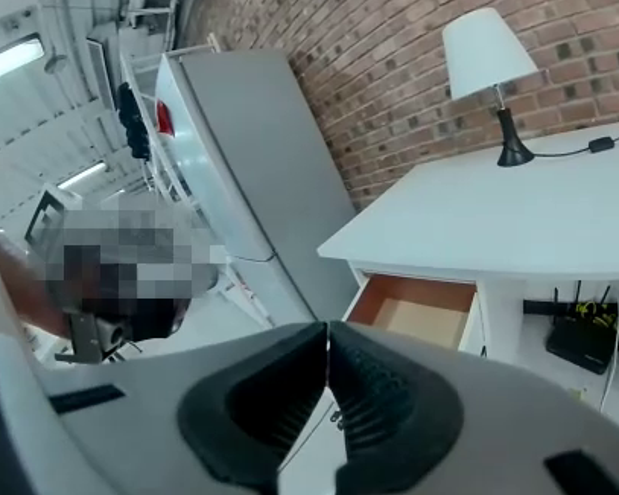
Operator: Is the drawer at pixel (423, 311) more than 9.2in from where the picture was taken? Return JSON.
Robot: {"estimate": true}
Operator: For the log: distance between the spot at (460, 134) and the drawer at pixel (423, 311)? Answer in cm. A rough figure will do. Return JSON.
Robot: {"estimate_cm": 62}
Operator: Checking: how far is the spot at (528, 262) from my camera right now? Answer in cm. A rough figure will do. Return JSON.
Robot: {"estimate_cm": 21}
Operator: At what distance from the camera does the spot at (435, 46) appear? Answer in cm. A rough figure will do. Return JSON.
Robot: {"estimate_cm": 53}
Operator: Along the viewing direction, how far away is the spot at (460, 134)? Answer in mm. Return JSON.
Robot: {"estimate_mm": 660}
